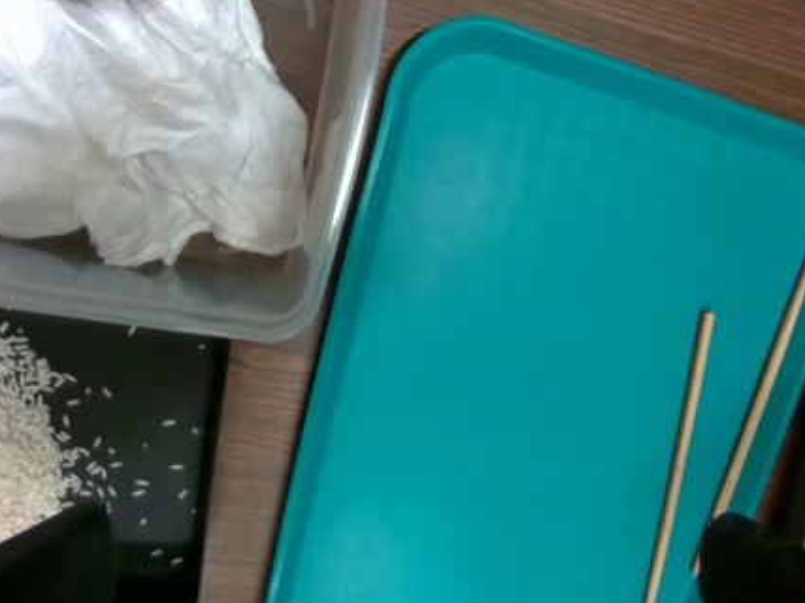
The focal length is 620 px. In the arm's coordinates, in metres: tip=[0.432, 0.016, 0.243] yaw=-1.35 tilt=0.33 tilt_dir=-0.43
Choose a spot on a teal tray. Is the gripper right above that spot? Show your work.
Teal tray: pixel (594, 202)
Where the gripper would land: (315, 295)
Gap right in the image ≈ 0.159 m
Gap up in the image ≈ 0.051 m
Image right, in the arm's axes = (cos(yaw), sin(yaw)) = (cos(-1.35), sin(-1.35)) = (0.219, -0.976)
Image up, in the arm's axes = (-sin(yaw), cos(yaw)) = (0.976, 0.219)
Move = gap right · image right + gap up · image up = 0.159 · (0.219, -0.976) + 0.051 · (0.976, 0.219) = (0.085, -0.144) m
Target = tip + move = (0.432, 0.016) + (0.085, -0.144) = (0.517, -0.128) m
Length of the move = √(0.085² + (-0.144)²) = 0.167 m
Lined up (within 0.02 m)? 0.167 ≥ 0.02, so no
